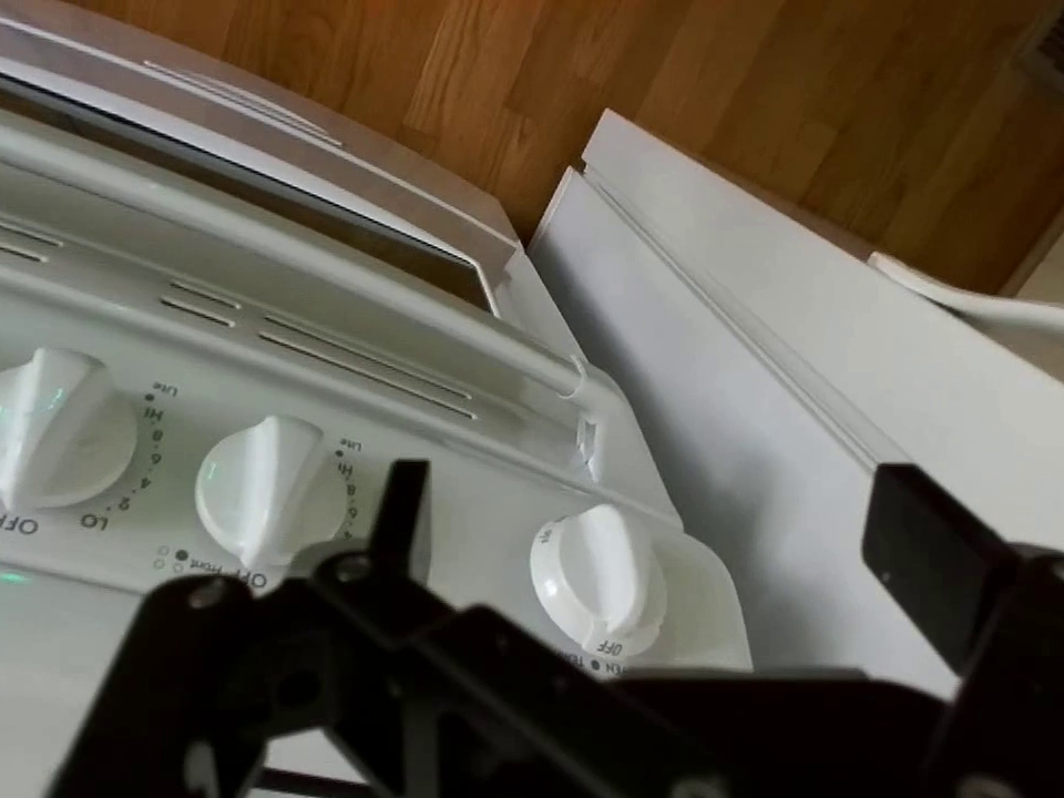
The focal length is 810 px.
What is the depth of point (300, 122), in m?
0.824
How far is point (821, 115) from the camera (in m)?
1.161
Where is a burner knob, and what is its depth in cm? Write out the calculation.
Position in the image: (601, 589)
Edge pixels: (573, 517), (628, 656)
Apparent size = sqrt((628 - 573)^2 + (656 - 517)^2) = 149 px
Physical size ≈ 5.6 cm
Distance = focal length * physical size / apparent size = 810 * 5.6 / 149 = 30.4 cm
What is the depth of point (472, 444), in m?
0.377
